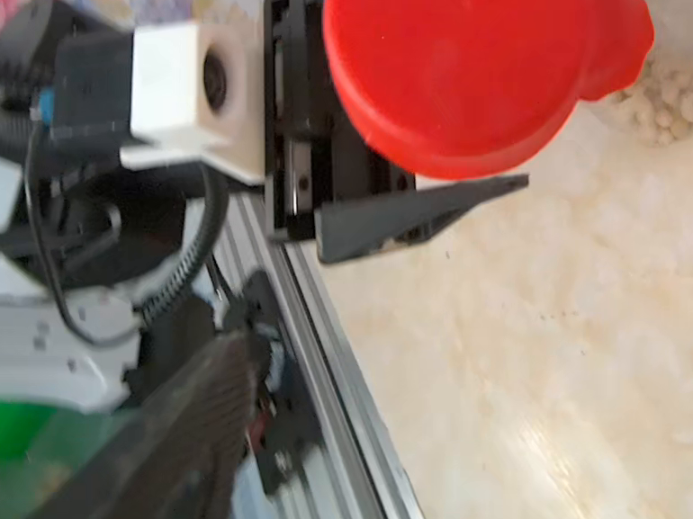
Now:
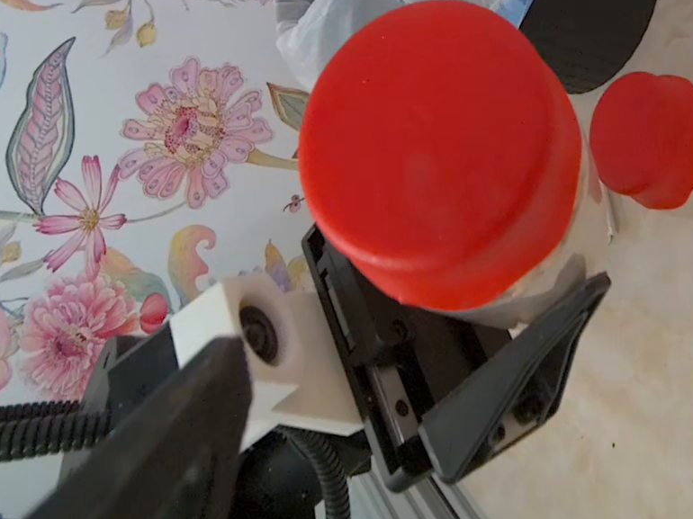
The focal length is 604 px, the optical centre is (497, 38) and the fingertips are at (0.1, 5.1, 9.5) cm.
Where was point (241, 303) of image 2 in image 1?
[207, 51]
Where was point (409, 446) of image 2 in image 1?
[301, 218]
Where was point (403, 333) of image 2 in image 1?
[330, 128]
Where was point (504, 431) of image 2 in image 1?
[383, 244]
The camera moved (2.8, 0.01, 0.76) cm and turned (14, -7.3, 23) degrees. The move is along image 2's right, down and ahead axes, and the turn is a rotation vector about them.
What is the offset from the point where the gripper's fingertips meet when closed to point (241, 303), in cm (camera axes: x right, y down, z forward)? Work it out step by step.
Same point in image 1: (207, 51)
Lens distortion: small
With the camera's turn undone = (207, 51) rotated by (-14, 7.3, -23) degrees = (339, 294)
Shift in x = 339 - 241 = 98 px
Pixels from centre = 339 - 497 = -158 px
Depth = (focal length * move right - pixels from centre * move ahead) / shift = (604 * 2.8 - (-158) * 0.76) / 98 = (1691.2 - (-120.08)) / 98 = 1811.28 / 98 = 18.5 cm
Right of the camera ~ -7.8 cm
Down from the camera ~ 7.6 cm
From the fingertips = (right, down, depth) - fingertips = (-7.8, 7.6, 18.5) - (0.1, 5.1, 9.5) = (-7.9, 2.5, 9.0) cm
Is that point where the fingertips would close? no
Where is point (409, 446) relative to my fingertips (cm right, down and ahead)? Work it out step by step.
Same point in image 1: (301, 218)
Lens distortion: small
With the camera's turn undone = (301, 218) rotated by (-14, 7.3, -23) degrees = (487, 440)
Shift in x = 487 - 409 = 78 px
Pixels from centre = 487 - 497 = -10 px
Depth = (focal length * move right - pixels from centre * move ahead) / shift = (604 * 2.8 - (-10) * 0.76) / 78 = (1691.2 - (-7.6)) / 78 = 1698.8 / 78 = 21.8 cm
Right of the camera ~ -3.2 cm
Down from the camera ~ 13.8 cm
From the fingertips = (right, down, depth) - fingertips = (-3.2, 13.8, 21.8) - (0.1, 5.1, 9.5) = (-3.3, 8.7, 12.3) cm
Is that point where the fingertips would close? no
